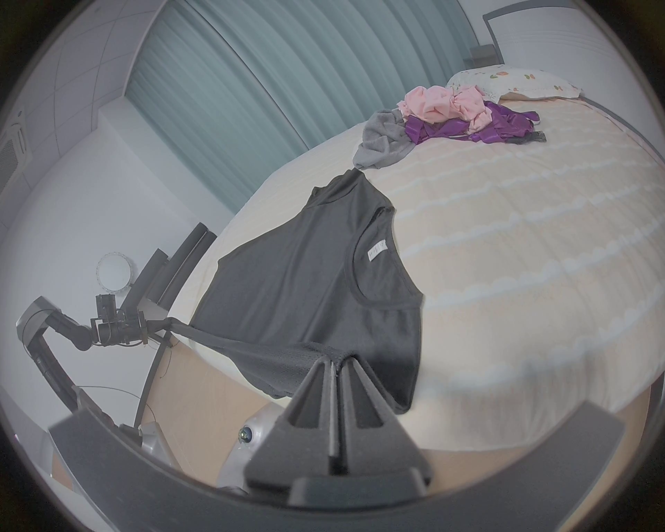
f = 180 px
Relative to the camera, the surface at (205, 135) sits at a depth of 148.9 centimetres.
Taking depth into account, the surface at (446, 239) and the surface at (468, 243) are 2.7 centimetres apart.
The distance from the camera to the surface at (388, 136) is 37.8 centimetres.
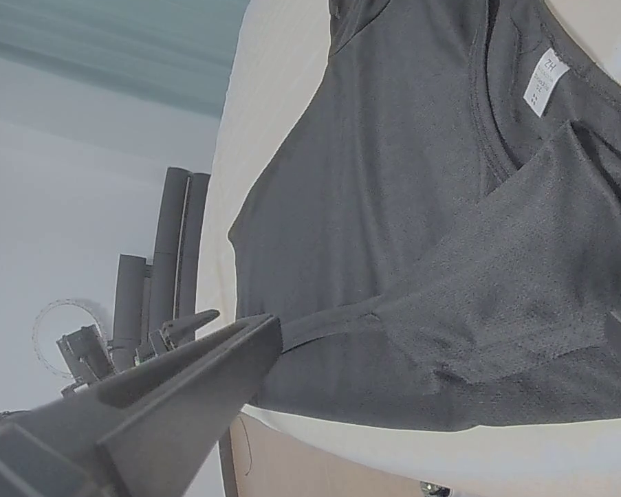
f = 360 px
Relative to the camera, the surface at (428, 82) sits at a depth of 21.7 centimetres.
Taking depth into account, the surface at (603, 22) and the surface at (503, 406) are 19.4 centimetres apart.
The distance from the camera to the surface at (503, 406) is 15.5 centimetres.
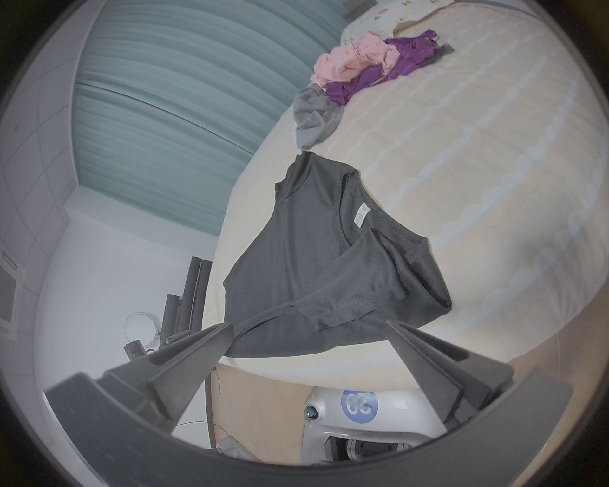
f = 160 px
Relative to the camera, the surface at (358, 249) sits at a depth of 20.3 centimetres.
Taking depth into account, the surface at (213, 183) and the surface at (419, 292) are 217.6 centimetres apart.
The distance from the camera to the surface at (279, 276) is 33.3 centimetres.
